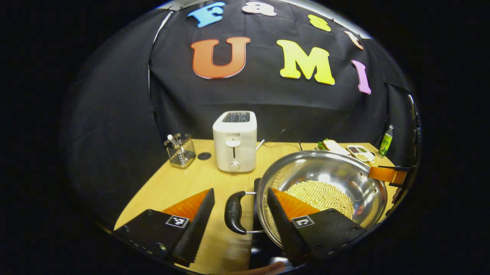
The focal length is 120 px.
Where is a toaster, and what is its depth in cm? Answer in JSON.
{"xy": [235, 124], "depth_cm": 30.7}
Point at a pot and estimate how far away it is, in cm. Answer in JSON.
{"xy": [325, 166], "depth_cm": 23.1}
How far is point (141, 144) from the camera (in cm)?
44.6
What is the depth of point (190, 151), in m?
0.387
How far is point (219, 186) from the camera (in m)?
0.291
